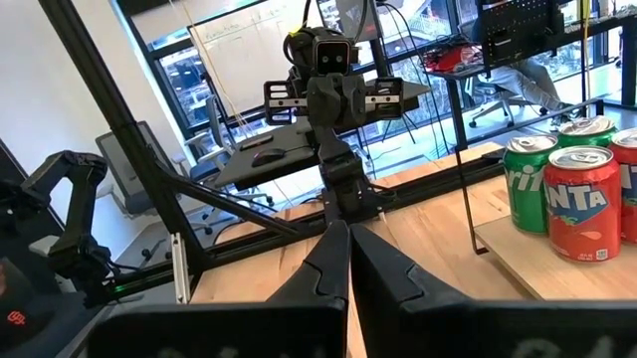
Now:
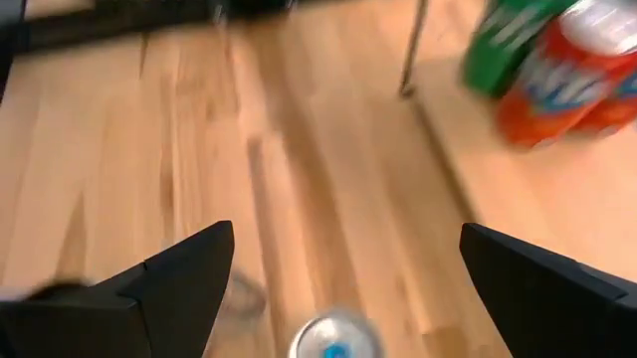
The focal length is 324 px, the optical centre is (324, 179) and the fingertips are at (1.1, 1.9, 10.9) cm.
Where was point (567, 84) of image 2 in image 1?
[574, 192]
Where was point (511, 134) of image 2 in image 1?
[569, 254]
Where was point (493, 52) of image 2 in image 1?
[524, 196]
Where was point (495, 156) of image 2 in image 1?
[564, 274]
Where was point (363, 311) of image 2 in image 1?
out of view
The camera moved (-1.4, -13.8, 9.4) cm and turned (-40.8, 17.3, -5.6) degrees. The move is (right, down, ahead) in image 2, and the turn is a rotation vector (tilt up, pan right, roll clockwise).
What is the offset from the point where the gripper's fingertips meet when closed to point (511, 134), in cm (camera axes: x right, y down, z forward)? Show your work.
Same point in image 1: (569, 254)
Lens distortion: small
Corrected for the turn = (569, 254) rotated by (40.8, -17.3, 5.6) degrees = (454, 33)
Disparity in y = 33 - 134 = -101 px
Pixels from centre = 33 - 179 = -146 px
Depth = (focal length × move down - pixels from centre × move ahead) / disparity = (324 × (-13.8) - (-146) × 9.4) / (-101) = (-4471.2 - (-1372.4)) / (-101) = -3098.8 / (-101) = 30.7 cm
Right of the camera ≈ 17.9 cm
Down from the camera ≈ -4.3 cm
Offset = (right, down, depth) - fingertips = (17.9, -4.3, 30.7) - (1.1, 1.9, 10.9) = (16.8, -6.2, 19.8) cm
If I closed now, would that point be between the fingertips? no
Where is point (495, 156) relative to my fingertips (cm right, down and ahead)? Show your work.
Same point in image 1: (564, 274)
Lens distortion: small
Corrected for the turn = (564, 274) rotated by (40.8, -17.3, 5.6) degrees = (442, 51)
Disparity in y = 51 - 156 = -105 px
Pixels from centre = 51 - 179 = -128 px
Depth = (focal length × move down - pixels from centre × move ahead) / disparity = (324 × (-13.8) - (-128) × 9.4) / (-105) = (-4471.2 - (-1203.2)) / (-105) = -3268 / (-105) = 31.1 cm
Right of the camera = (x - centre x) × depth / focal length = (495 - 324) × 31.1 / 324 = 16.4 cm
Down from the camera = (y - centre y) × depth / focal length = (156 - 179) × 31.1 / 324 = -2.2 cm
Offset = (right, down, depth) - fingertips = (16.4, -2.2, 31.1) - (1.1, 1.9, 10.9) = (15.3, -4.1, 20.2) cm
If I closed now, would that point be between the fingertips? no
